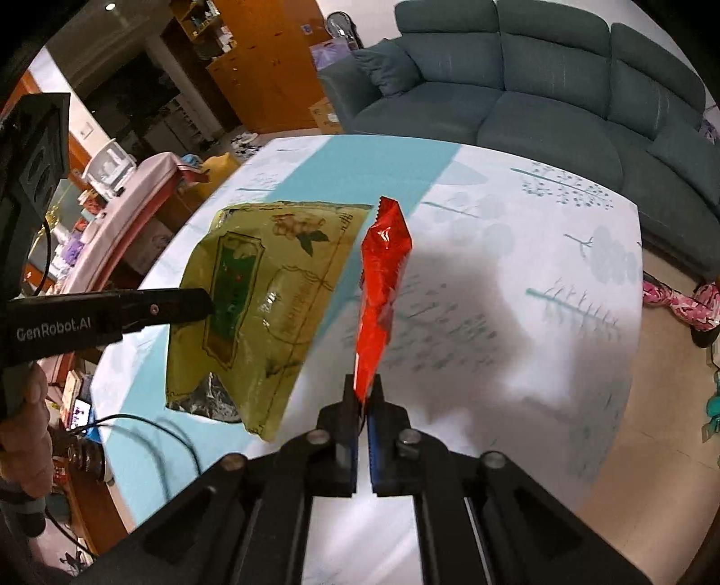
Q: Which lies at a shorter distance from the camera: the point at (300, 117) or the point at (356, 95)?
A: point at (356, 95)
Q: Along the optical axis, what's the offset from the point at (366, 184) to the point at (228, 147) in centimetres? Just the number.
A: 230.0
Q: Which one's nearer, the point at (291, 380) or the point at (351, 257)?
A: point at (291, 380)
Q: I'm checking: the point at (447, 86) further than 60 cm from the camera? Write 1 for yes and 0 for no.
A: 1
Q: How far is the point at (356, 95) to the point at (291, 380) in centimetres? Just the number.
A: 139.5
